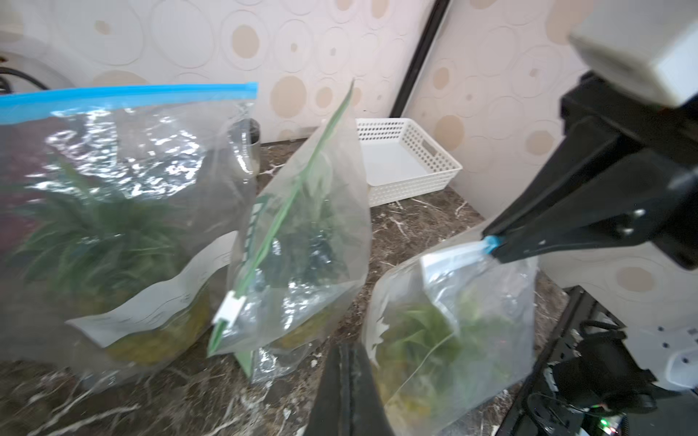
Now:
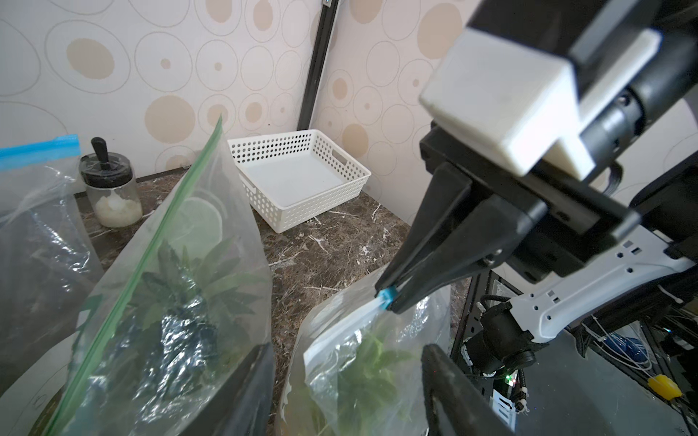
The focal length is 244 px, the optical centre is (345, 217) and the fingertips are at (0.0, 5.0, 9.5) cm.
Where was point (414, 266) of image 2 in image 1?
[527, 218]
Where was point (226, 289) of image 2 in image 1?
[340, 224]
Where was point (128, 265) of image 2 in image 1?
[290, 176]
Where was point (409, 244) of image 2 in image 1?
[528, 194]
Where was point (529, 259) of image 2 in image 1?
[687, 239]
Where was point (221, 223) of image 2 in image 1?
[332, 177]
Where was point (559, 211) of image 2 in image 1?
out of view
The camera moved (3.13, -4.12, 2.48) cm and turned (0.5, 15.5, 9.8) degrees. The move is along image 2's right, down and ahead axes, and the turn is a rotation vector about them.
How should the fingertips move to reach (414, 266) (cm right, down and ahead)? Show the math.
Same point in image 1: (527, 218)
Lens distortion: small
Corrected for the turn = (527, 218) rotated by (-0.5, -15.5, -9.8) degrees = (438, 198)
Parallax in y = 198 - 266 = -68 px
Pixels from centre = 198 - 217 = -19 px
Depth = (focal length · move down - pixels from centre · move ahead) / parallax = (244 · (-4.12) - (-19) · 2.48) / (-68) = (-1005.28 - (-47.12)) / (-68) = -958.16 / (-68) = 14.1 cm
Right of the camera ≈ 4.0 cm
Down from the camera ≈ 2.7 cm
From the fingertips = (right, down, depth) - fingertips = (4.0, 2.7, 14.1) - (0.0, 5.0, 9.5) = (4.0, -2.3, 4.6) cm
If I closed now, would that point be between the fingertips? no
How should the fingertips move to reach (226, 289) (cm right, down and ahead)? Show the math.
Same point in image 1: (340, 224)
Lens distortion: small, but non-square pixels can throw off triangulation
Depth ≈ 18.6 cm
Right of the camera ≈ -9.1 cm
Down from the camera ≈ 5.1 cm
From the fingertips = (right, down, depth) - fingertips = (-9.1, 5.1, 18.6) - (0.0, 5.0, 9.5) = (-9.1, 0.1, 9.1) cm
If I closed now, would that point be between the fingertips? no
